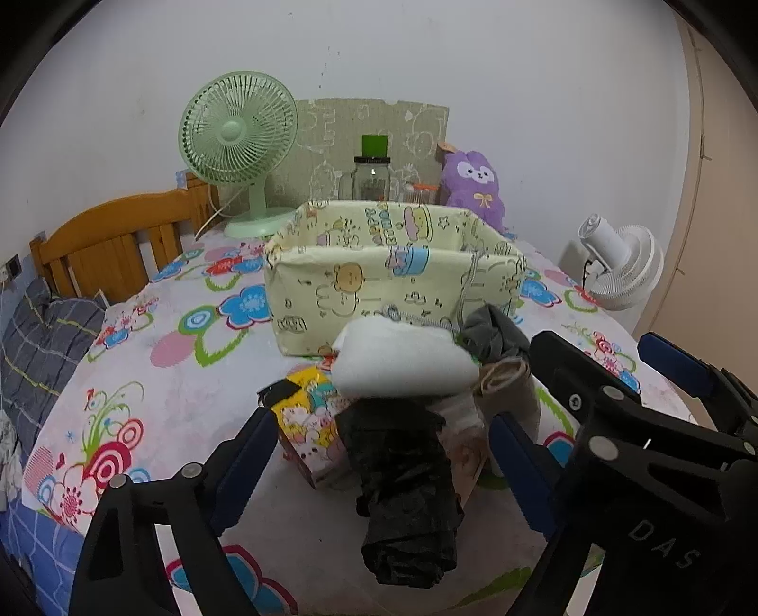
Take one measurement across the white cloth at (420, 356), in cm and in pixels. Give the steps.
True span ~ 6.8 cm
Edges: (338, 356), (470, 356)
Apparent span = 470 - 338 = 132 px
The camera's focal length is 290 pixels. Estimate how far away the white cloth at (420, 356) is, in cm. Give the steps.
Distance = focal length * true span / apparent span = 290 * 6.8 / 132 = 14.9 cm
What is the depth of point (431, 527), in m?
0.09
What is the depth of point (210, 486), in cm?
6.1
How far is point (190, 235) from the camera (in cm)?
62.7
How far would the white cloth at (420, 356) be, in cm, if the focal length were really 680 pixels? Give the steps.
Distance = focal length * true span / apparent span = 680 * 6.8 / 132 = 35.0 cm
